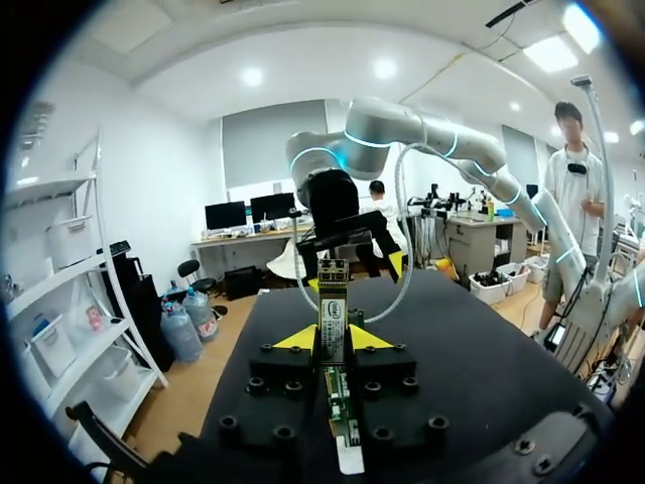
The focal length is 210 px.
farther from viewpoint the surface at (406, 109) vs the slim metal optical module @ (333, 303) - The surface at (406, 109)
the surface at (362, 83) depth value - 2.1 m
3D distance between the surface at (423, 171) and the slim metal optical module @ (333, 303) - 3.4 m
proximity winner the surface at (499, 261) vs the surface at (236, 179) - The surface at (499, 261)
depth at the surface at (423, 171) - 2.9 m
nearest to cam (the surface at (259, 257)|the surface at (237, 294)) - The surface at (237, 294)
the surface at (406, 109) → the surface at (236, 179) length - 3.1 m
